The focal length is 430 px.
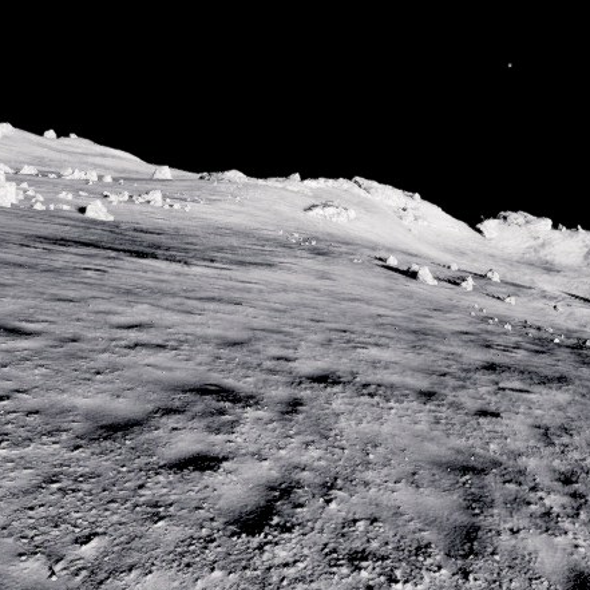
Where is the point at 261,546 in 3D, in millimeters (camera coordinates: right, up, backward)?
(-290, -2230, -3932)

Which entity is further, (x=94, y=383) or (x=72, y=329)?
(x=72, y=329)

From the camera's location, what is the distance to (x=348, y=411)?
7093mm

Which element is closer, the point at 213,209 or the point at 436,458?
the point at 436,458

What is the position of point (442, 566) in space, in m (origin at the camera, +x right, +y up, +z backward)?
(1.39, -2.54, -4.10)

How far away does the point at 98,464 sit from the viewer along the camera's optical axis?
459 centimetres

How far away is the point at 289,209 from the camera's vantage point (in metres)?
67.8

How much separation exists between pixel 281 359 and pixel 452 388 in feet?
12.3

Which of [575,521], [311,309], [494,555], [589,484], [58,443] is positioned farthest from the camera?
[311,309]

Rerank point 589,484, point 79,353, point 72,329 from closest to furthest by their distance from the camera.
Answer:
1. point 589,484
2. point 79,353
3. point 72,329

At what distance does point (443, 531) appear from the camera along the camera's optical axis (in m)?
4.60

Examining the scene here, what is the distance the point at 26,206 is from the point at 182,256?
14335 mm

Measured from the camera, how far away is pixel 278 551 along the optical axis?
12.8ft

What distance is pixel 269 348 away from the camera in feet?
30.9

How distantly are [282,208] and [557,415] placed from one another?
199ft

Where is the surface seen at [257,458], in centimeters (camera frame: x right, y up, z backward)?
(-44, -196, -528)

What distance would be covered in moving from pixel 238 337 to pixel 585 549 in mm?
6937

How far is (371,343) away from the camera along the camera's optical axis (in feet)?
37.9

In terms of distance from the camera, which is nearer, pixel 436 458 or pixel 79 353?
pixel 436 458

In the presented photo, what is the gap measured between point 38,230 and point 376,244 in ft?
164

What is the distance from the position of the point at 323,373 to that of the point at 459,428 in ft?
8.71

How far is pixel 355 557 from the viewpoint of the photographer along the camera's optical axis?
402cm

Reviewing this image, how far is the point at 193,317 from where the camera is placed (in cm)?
1064
